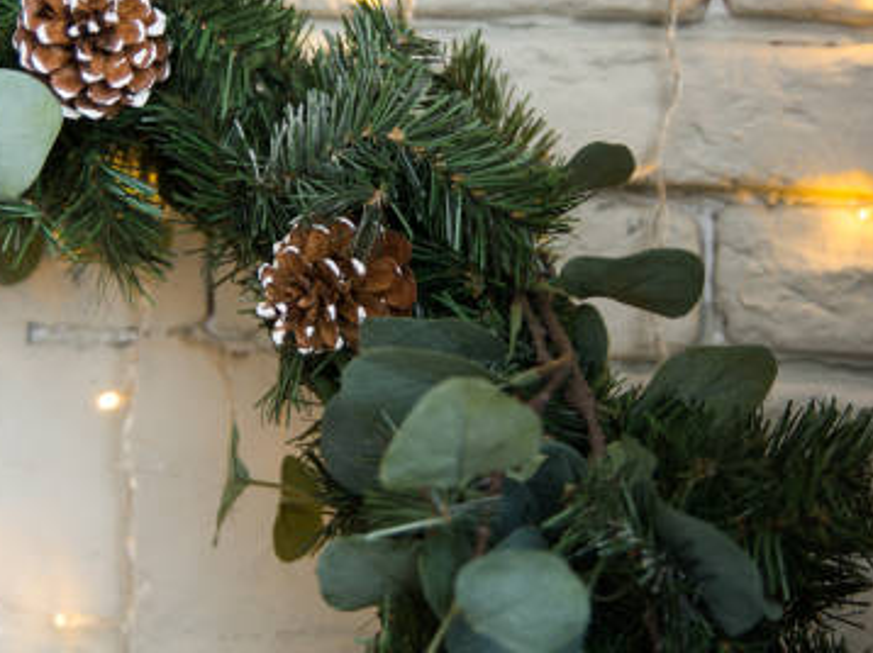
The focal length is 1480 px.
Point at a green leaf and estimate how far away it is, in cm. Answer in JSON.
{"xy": [379, 405], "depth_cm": 51.6}
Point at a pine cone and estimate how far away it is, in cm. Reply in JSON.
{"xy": [93, 37], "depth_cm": 57.5}
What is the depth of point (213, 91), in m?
0.603
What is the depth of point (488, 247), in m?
0.580
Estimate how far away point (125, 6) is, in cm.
58.1
